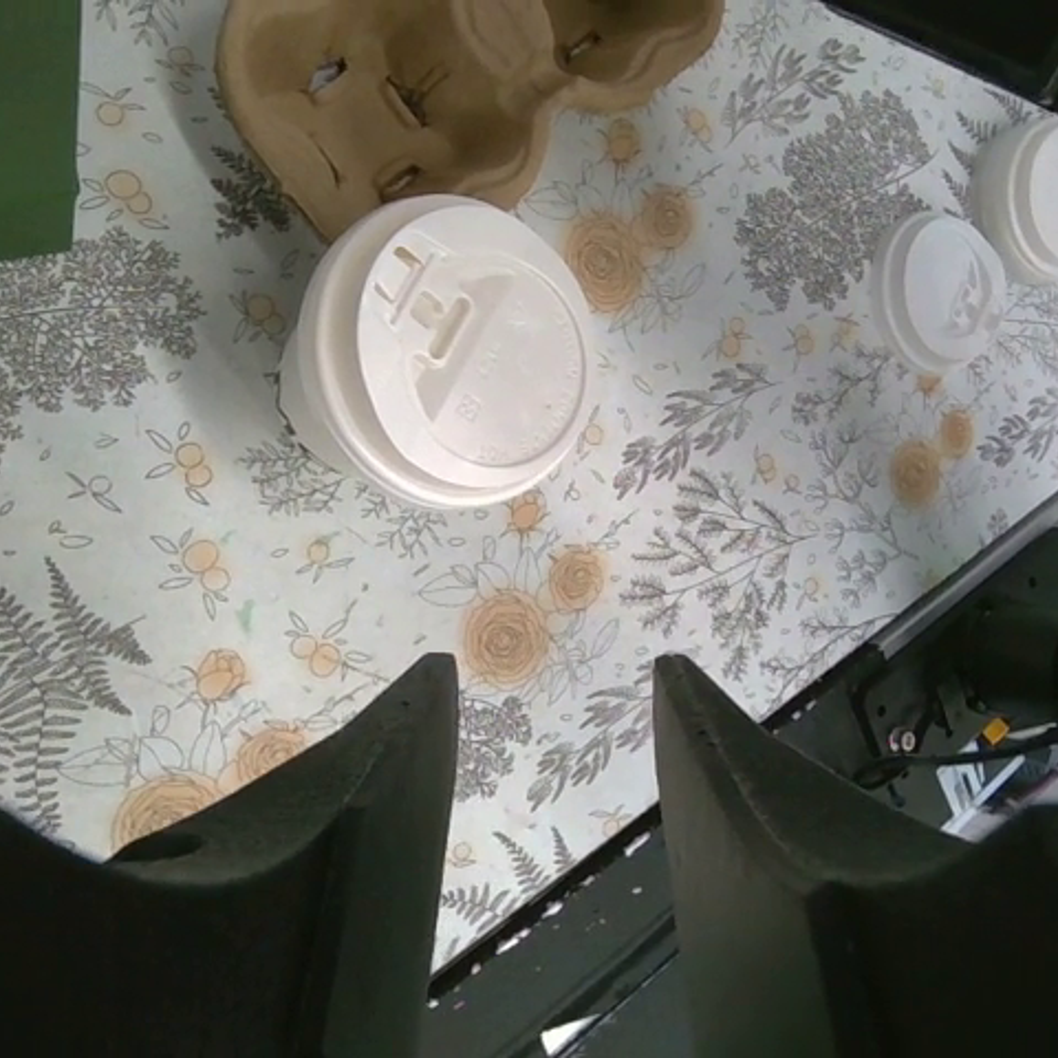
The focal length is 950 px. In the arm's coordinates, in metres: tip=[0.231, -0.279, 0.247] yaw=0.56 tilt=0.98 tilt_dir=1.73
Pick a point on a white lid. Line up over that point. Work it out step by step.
White lid: pixel (942, 285)
Spot straight below the gripper: (249, 584)
Offset right in the image ≈ 0.356 m
Offset up in the image ≈ 0.154 m
Image right, in the arm's axes = (cos(yaw), sin(yaw)) = (cos(0.56), sin(0.56)) = (0.847, 0.531)
Image up, in the arm's axes = (-sin(yaw), cos(yaw)) = (-0.531, 0.847)
Move = offset right * image right + offset up * image up = 0.356 * (0.847, 0.531) + 0.154 * (-0.531, 0.847) = (0.220, 0.319) m
Target = tip + move = (0.231, -0.279) + (0.220, 0.319) = (0.451, 0.040) m
Length of the move = sqrt(0.220^2 + 0.319^2) = 0.388 m
Lined up to begin with (within 0.02 m)? 0.388 >= 0.02, so no
